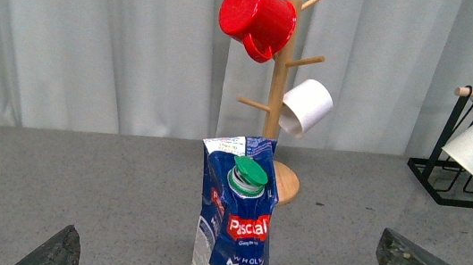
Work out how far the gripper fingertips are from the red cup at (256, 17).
0.364 m
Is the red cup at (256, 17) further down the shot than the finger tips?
no
